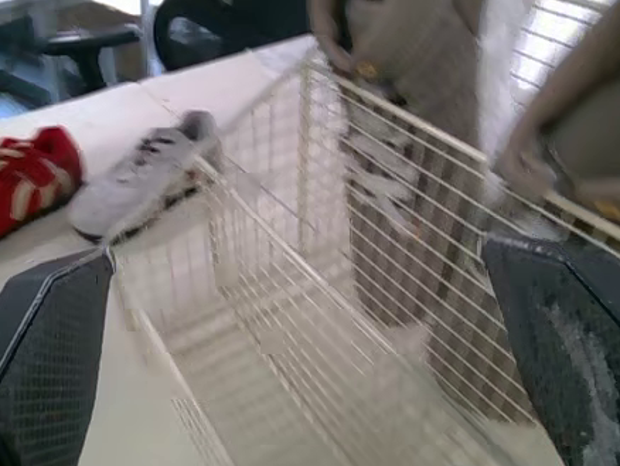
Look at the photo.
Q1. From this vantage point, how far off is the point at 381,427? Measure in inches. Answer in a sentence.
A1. The distance between the lens and the point at 381,427 is 13.4 in.

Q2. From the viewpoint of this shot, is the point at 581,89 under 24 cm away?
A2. Yep.

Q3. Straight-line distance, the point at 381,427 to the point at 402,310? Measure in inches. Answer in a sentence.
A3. The real-world distance between the point at 381,427 and the point at 402,310 is approximately 2.9 in.

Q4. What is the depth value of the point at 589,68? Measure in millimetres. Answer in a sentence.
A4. The point at 589,68 appears at a camera distance of 190 mm.

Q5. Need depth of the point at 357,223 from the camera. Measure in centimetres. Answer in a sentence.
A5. The camera is separated from the point at 357,223 by 35.3 cm.

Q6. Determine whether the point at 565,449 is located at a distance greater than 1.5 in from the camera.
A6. Yep.

